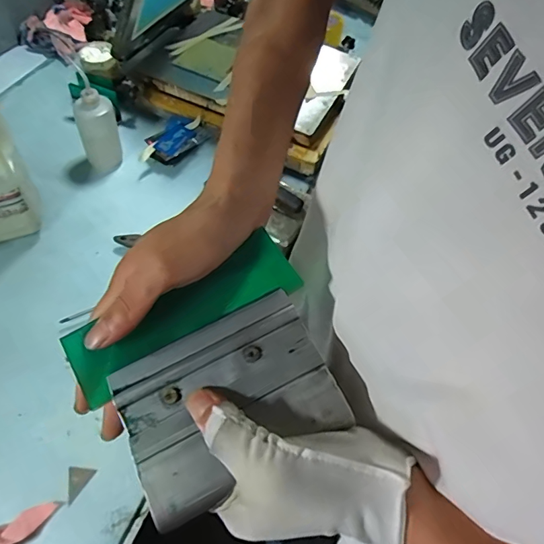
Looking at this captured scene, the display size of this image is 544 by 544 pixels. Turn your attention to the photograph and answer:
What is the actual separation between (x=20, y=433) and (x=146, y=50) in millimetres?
959

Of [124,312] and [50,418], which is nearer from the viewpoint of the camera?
[124,312]

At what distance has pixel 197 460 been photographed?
25.7 cm

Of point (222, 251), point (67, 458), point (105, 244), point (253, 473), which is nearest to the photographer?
point (253, 473)

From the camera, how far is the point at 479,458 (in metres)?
0.230

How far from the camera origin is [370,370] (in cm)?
27.3

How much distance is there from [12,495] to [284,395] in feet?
1.785

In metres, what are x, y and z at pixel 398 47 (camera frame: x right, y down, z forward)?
(0.071, -0.126, 0.244)

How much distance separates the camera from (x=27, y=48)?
1152 millimetres

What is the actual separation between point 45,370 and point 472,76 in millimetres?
720

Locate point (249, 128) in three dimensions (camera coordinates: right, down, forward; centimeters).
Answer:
(-1.6, -10.2, 31.2)

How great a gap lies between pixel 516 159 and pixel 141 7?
2.929 ft

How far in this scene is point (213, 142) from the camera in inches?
38.82

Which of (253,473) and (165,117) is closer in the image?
(253,473)

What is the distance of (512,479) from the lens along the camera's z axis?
0.218m

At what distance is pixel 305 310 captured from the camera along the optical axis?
0.351 meters

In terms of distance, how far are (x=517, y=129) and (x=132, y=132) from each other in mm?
977

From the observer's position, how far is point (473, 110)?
0.180 metres

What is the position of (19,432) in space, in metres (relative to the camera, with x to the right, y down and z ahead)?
(-0.365, 0.232, 0.653)

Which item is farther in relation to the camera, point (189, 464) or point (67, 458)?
point (67, 458)

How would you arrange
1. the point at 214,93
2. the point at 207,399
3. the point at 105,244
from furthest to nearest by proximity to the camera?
the point at 214,93, the point at 105,244, the point at 207,399

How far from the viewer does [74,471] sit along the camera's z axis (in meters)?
0.634

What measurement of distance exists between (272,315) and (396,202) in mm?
104
